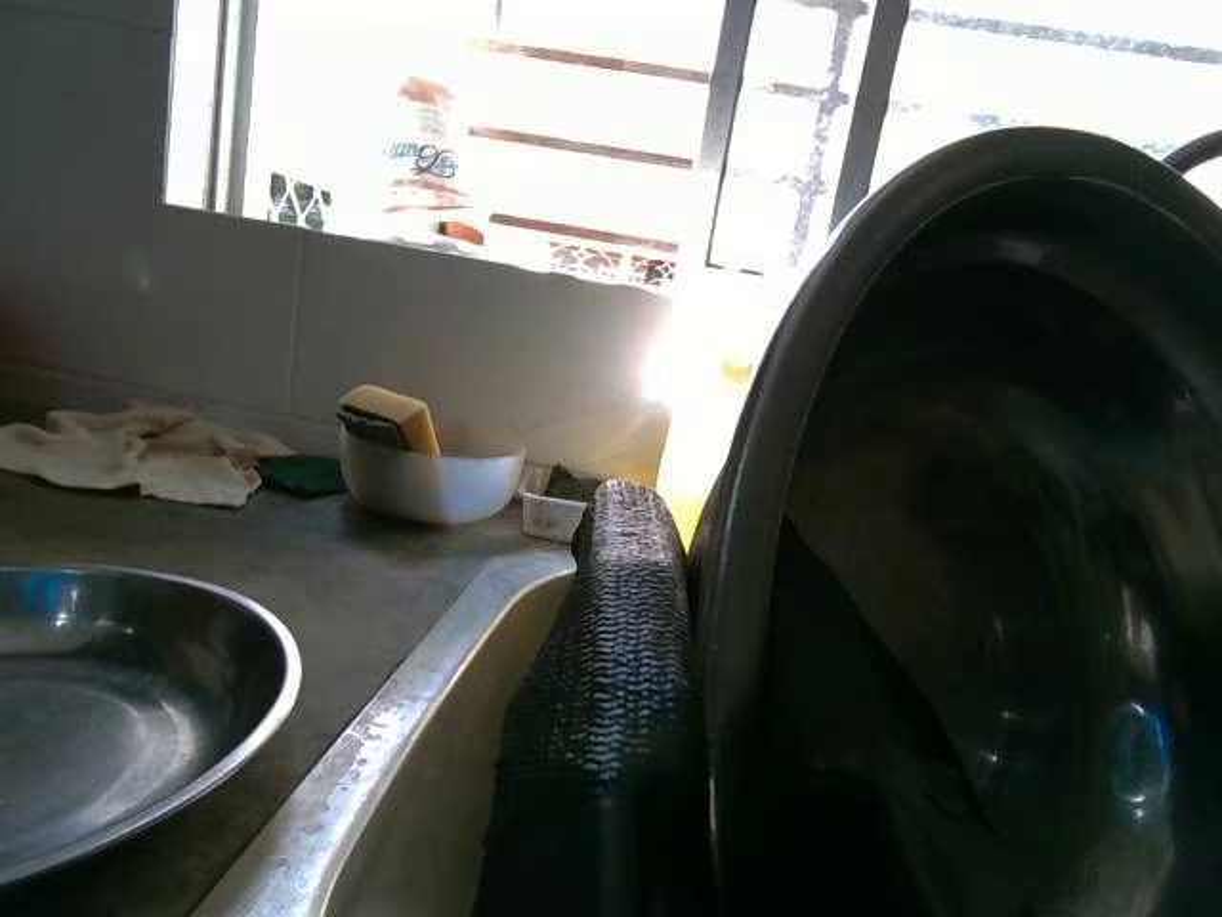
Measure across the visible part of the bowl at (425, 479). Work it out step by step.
Real size ≈ 12.5 cm
Opposite edges: (343, 474), (517, 485)
Size in the image = √((517 - 343)² + (485 - 474)²) = 174 px
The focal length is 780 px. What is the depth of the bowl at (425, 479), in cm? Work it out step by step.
Depth = focal length · real size / size in the image = 780 · 12.5 / 174 = 56.0 cm
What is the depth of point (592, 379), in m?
0.647
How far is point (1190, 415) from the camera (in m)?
0.142
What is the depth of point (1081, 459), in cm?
14.9
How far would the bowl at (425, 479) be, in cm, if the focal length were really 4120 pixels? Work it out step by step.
Depth = focal length · real size / size in the image = 4120 · 12.5 / 174 = 296.0 cm
